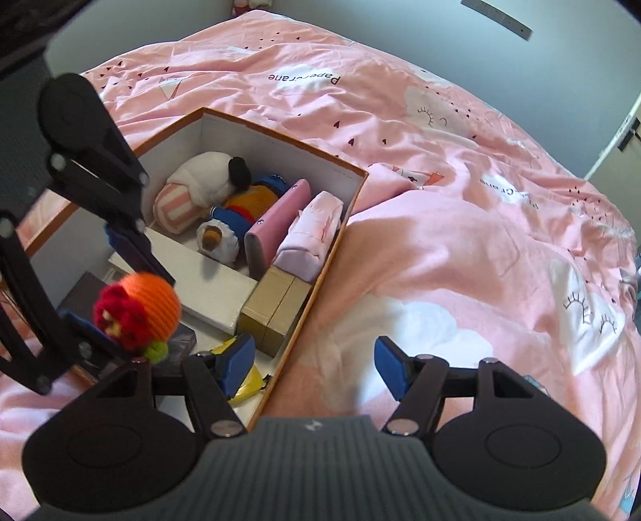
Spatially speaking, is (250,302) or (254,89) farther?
(254,89)

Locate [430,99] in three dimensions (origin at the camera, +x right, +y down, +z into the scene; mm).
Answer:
(290, -429, 633)

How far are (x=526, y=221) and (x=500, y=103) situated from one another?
4.460 feet

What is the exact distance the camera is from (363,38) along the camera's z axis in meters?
1.413

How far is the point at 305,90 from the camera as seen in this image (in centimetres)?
53.5

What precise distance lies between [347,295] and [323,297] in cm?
2.1

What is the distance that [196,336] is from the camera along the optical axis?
255 millimetres

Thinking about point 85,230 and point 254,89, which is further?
point 254,89

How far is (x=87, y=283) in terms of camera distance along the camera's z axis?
8.89 inches

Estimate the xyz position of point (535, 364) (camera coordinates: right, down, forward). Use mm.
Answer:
(177, 77, 186)

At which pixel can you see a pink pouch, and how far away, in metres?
[313, 237], 0.256 metres

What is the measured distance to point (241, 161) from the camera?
30.9cm

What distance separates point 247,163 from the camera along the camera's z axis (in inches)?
13.29

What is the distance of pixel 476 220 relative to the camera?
1.043ft

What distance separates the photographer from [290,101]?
1.767 feet

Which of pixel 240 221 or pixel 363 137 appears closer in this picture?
pixel 240 221

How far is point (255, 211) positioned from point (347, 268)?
0.111 m

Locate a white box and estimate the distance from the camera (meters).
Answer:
(208, 281), 0.272 meters

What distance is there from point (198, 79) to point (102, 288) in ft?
1.638

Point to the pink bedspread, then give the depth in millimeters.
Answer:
(461, 225), 307 millimeters

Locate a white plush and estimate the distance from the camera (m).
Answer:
(200, 186), 0.296 m

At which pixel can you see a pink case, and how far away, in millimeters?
(277, 223), 282 millimeters

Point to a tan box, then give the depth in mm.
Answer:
(275, 309), 245 mm
